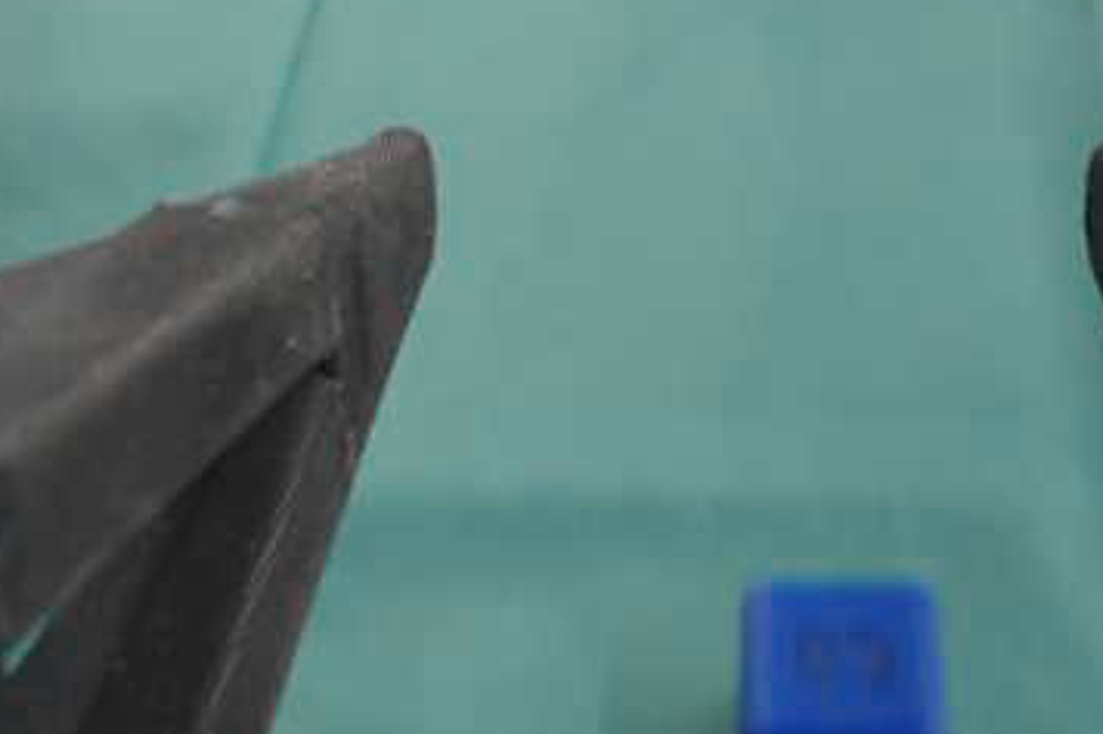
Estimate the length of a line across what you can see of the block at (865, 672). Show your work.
Actual span ≈ 4.0 cm
Edge pixels: (742, 672), (943, 672)
Span in pixels = 943 − 742 = 201 px
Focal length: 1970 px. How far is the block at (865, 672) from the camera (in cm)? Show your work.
Depth = focal length × actual span / span in pixels = 1970 × 4.0 / 201 = 39.2 cm
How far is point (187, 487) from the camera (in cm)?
12.0
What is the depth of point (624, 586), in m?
0.451
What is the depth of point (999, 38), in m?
0.593
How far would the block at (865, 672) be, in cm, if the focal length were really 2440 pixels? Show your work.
Depth = focal length × actual span / span in pixels = 2440 × 4.0 / 201 = 48.6 cm
